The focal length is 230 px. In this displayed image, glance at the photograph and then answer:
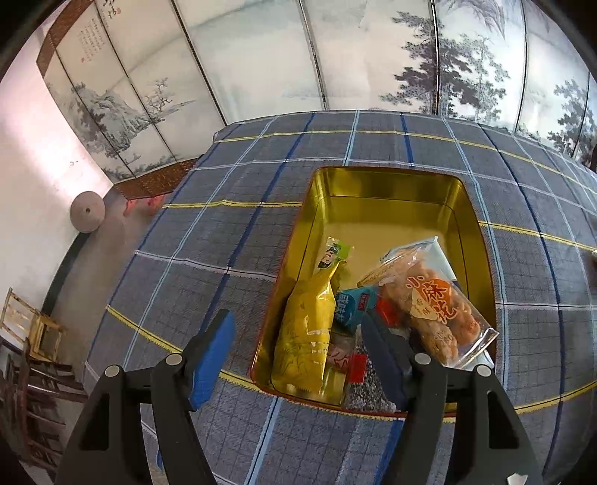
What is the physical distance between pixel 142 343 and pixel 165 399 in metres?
0.239

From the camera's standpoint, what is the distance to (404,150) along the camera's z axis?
0.325 m

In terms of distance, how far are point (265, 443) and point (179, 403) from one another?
149mm

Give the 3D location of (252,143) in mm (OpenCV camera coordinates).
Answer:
(-95, -235, 443)

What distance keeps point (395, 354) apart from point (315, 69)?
1.021 metres

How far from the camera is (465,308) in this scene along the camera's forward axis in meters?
0.110

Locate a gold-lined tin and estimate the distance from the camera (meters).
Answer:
(388, 187), 0.249 meters

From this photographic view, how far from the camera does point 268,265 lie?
0.251m

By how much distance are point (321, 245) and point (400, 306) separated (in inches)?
5.12

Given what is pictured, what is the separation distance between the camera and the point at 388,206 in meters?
0.259

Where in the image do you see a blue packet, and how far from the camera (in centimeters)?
(353, 304), 17.3 centimeters

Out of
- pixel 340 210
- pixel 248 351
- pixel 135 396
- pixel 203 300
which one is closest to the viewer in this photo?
pixel 135 396

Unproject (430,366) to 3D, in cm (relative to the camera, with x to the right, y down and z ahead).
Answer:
(4.8, 4.0, 6.5)

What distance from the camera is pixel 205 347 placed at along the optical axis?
80 millimetres

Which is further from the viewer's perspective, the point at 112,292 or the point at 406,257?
the point at 112,292

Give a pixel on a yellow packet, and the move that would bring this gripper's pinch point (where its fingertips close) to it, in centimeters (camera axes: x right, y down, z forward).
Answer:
[304,332], offset (0.5, 1.8, 1.6)

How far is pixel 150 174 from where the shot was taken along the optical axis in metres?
1.369

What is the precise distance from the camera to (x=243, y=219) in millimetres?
304

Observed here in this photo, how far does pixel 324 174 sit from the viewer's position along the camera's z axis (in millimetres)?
255

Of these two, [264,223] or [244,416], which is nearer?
[244,416]

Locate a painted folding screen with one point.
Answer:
[261, 56]
